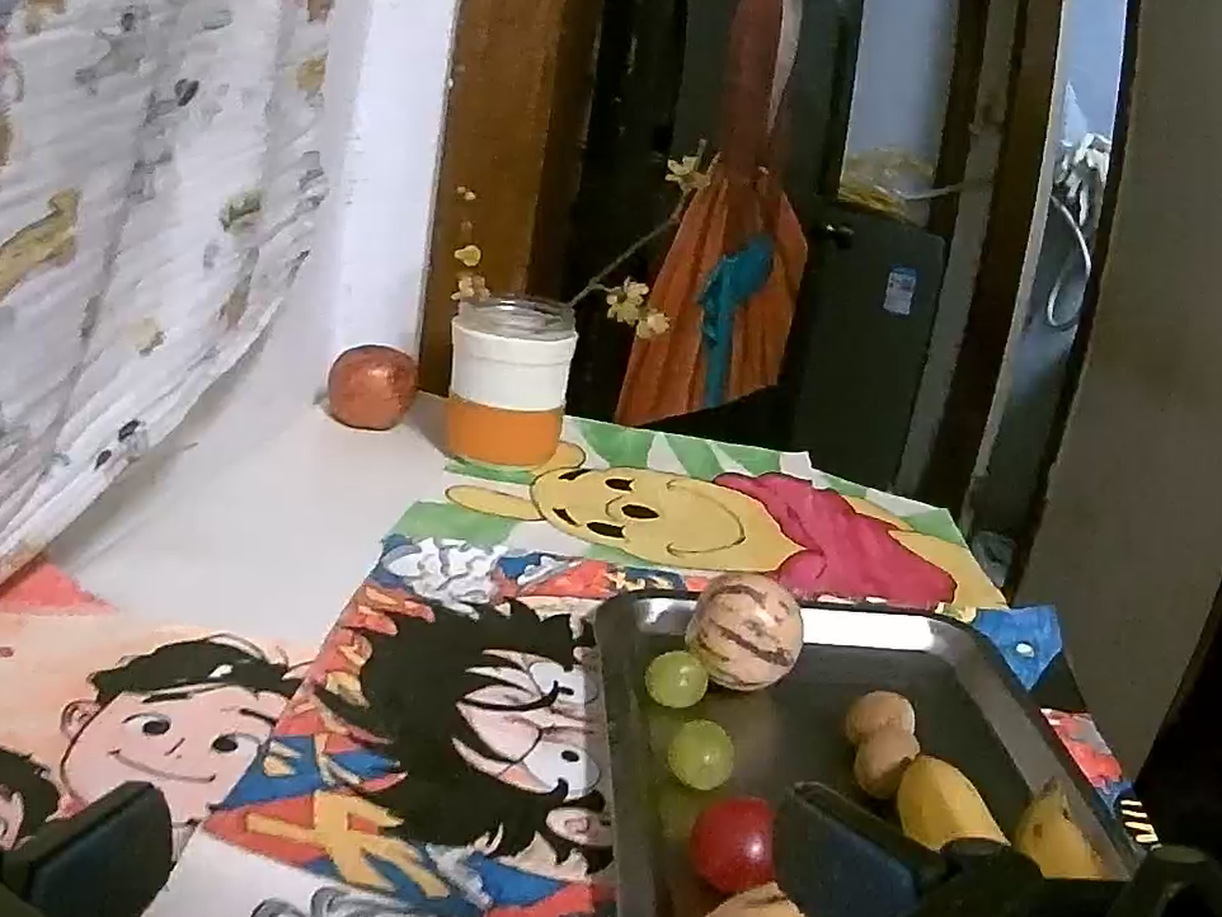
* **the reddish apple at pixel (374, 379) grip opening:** 63 mm.
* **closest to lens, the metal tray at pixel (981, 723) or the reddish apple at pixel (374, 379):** The metal tray.
